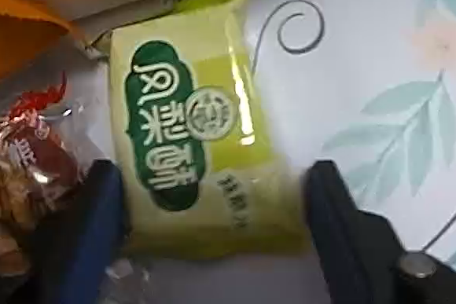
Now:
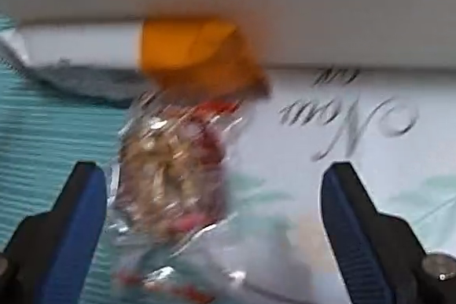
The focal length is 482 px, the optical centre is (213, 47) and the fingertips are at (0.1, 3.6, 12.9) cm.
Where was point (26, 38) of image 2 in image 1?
out of view
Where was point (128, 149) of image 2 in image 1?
out of view
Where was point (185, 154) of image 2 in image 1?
[26, 185]
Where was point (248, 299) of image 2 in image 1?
out of view
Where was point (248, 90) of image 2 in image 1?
[64, 63]
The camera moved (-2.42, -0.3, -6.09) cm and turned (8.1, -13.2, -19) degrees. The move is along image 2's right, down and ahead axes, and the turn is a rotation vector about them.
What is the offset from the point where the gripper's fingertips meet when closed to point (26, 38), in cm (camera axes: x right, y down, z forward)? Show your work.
Match in image 1: out of view, so can't triangulate
Estimated depth ≈ 20.6 cm
Right of the camera ≈ -8.4 cm
Down from the camera ≈ -0.4 cm
From the fingertips = (right, down, depth) − fingertips = (-8.4, -0.4, 20.6) − (0.1, 3.6, 12.9) = (-8.5, -4.0, 7.7) cm
If I closed now, would that point be between the fingertips? no
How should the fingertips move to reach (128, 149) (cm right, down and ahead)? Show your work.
Match in image 1: out of view, so can't triangulate
Estimated depth ≈ 18.3 cm
Right of the camera = (x − centre x) × depth ÷ focal length = (128 − 213) × 18.3 ÷ 482 = -3.2 cm
Down from the camera = (y − centre y) × depth ÷ focal length = (149 − 47) × 18.3 ÷ 482 = 3.9 cm
From the fingertips = (right, down, depth) − fingertips = (-3.2, 3.9, 18.3) − (0.1, 3.6, 12.9) = (-3.3, 0.3, 5.4) cm
If I closed now, would that point be between the fingertips? no
